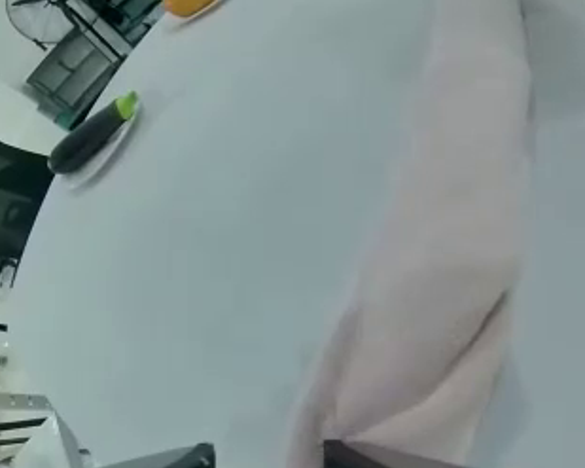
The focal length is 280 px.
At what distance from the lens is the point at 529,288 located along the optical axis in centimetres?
11.5

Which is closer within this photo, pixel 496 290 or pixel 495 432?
pixel 495 432

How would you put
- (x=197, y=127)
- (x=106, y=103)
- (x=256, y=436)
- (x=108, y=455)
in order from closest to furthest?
(x=256, y=436) < (x=108, y=455) < (x=197, y=127) < (x=106, y=103)

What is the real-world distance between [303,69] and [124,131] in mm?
215

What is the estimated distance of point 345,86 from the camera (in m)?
0.217

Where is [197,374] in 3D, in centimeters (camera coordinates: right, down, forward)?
(-5.9, 8.6, 15.5)

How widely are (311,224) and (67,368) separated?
10.25 inches

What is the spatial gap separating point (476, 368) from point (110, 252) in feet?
0.940

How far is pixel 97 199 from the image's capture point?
0.940 feet

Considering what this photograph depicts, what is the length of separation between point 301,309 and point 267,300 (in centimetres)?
2.2

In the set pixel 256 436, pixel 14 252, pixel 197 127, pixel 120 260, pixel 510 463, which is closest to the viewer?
pixel 510 463

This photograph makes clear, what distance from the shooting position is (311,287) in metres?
0.155

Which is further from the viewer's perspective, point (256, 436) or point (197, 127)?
point (197, 127)

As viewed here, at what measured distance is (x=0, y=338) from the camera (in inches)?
68.57

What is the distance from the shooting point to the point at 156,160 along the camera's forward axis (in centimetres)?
26.8

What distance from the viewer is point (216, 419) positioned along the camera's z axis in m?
0.138

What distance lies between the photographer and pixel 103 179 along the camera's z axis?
11.81 inches

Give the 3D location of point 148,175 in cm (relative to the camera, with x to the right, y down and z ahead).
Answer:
(-13.7, -6.2, 26.2)

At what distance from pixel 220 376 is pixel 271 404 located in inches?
1.46

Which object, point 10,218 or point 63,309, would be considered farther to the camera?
point 10,218

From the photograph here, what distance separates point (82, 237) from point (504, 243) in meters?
0.361

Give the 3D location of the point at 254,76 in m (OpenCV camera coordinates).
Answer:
(-0.033, -0.152, 0.267)

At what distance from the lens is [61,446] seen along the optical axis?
54.2cm
